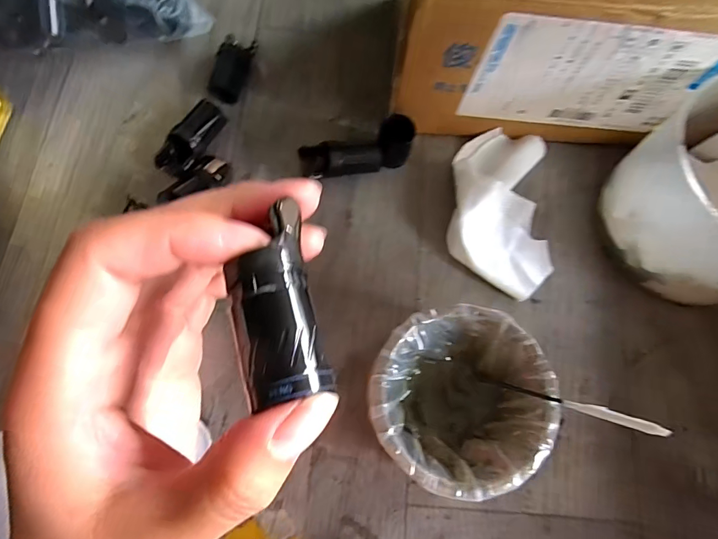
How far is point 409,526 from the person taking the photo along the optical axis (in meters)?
0.220

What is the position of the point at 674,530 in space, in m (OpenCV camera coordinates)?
(0.169, 0.140, 0.222)

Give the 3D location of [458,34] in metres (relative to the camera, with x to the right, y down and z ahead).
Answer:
(0.050, -0.117, 0.207)

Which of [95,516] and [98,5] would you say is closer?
[95,516]

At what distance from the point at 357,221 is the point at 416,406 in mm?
120

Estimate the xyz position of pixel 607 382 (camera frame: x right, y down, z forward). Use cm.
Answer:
(14.6, 6.6, 24.4)

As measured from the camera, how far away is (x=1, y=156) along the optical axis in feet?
0.890

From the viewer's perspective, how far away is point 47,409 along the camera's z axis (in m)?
0.101

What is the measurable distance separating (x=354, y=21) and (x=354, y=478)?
310 millimetres

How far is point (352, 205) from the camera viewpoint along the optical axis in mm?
271

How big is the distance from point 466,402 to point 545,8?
0.625ft

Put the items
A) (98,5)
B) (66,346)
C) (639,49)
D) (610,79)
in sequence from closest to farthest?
(66,346) < (639,49) < (610,79) < (98,5)

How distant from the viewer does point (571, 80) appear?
0.761 feet

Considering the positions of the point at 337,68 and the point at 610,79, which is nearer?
the point at 610,79

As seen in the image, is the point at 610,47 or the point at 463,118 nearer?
the point at 610,47

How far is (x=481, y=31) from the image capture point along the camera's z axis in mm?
205

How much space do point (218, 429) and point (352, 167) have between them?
174 millimetres

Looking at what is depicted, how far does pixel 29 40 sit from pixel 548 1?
323 millimetres

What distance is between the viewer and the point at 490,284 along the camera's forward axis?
258mm

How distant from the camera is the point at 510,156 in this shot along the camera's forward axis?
275mm

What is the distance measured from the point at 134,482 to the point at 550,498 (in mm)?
213

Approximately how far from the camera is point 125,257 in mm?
102

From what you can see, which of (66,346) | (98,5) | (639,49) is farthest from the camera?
(98,5)
